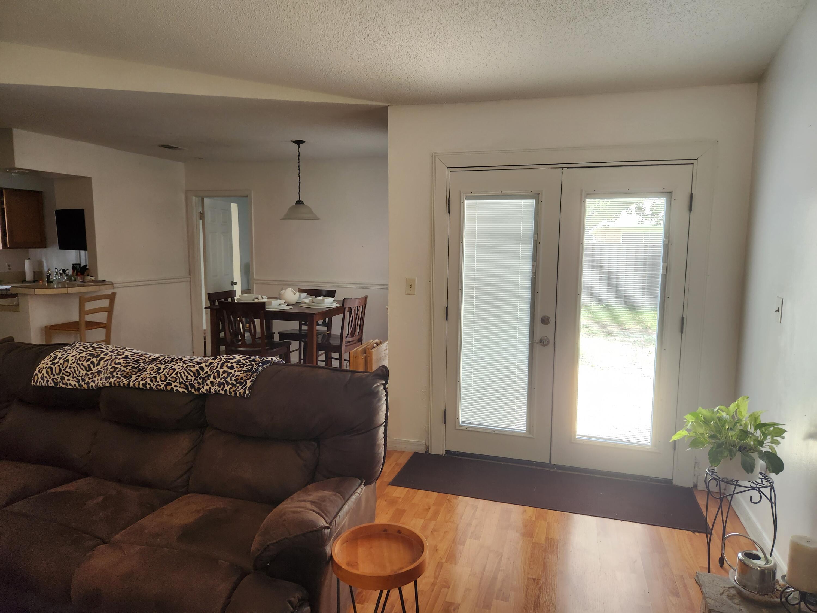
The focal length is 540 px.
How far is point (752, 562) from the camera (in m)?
1.875
